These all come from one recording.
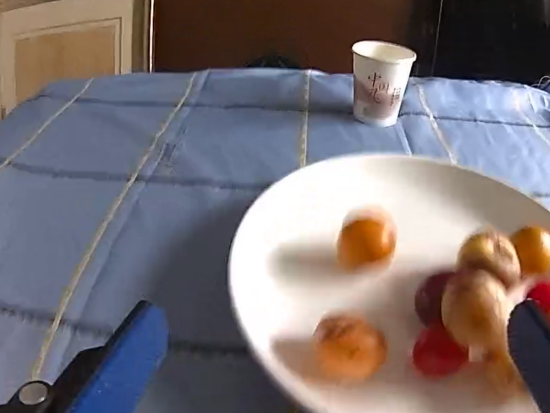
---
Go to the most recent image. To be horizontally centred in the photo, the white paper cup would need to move left.
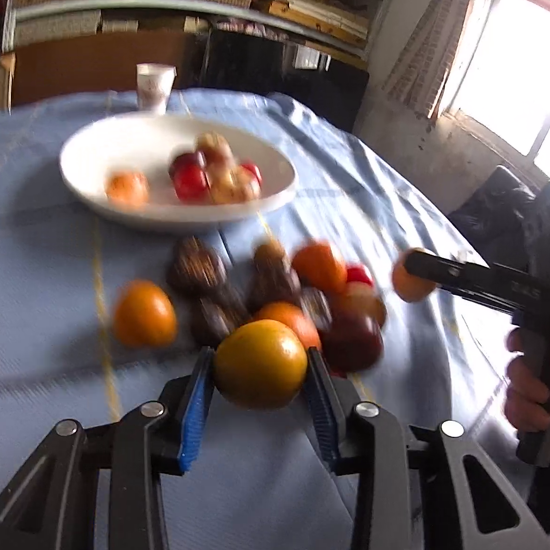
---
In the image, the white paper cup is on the left.
